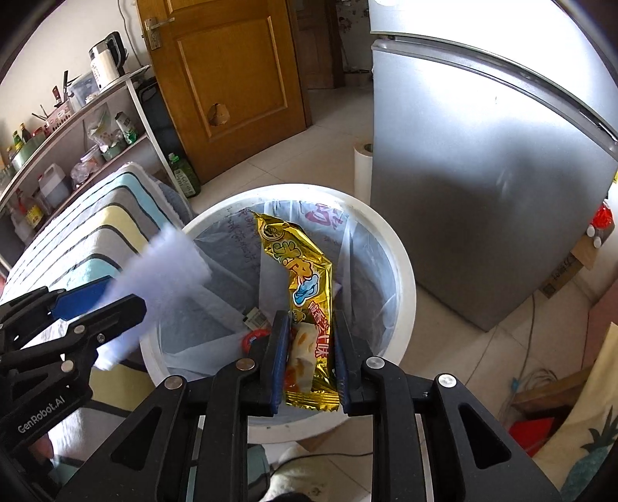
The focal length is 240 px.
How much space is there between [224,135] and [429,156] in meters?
1.06

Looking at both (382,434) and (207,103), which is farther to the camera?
(207,103)

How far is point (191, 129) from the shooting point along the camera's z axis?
928mm

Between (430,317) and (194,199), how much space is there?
1.14 meters

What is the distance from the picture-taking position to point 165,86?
700 millimetres

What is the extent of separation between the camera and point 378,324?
8.22 inches

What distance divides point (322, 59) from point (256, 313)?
272.6 centimetres

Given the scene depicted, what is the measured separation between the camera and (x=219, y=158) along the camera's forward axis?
44.47 inches

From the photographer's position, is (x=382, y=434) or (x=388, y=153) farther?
(x=388, y=153)

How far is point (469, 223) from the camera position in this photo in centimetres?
38.1

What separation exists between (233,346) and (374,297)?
193 mm

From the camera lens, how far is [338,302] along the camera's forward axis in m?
0.31

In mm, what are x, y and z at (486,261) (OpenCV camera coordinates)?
(372, 4, 392)

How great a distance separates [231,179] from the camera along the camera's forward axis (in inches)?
44.75

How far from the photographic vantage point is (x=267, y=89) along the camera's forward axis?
1046 mm

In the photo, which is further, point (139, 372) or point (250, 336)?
point (250, 336)

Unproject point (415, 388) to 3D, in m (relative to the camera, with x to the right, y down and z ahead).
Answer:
(0.037, 0.044, 0.068)
